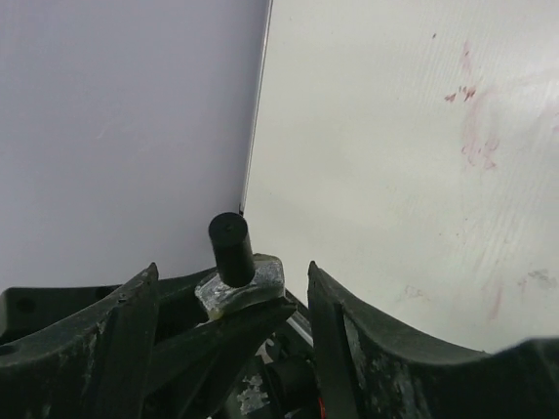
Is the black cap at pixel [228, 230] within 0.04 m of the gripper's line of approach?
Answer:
yes
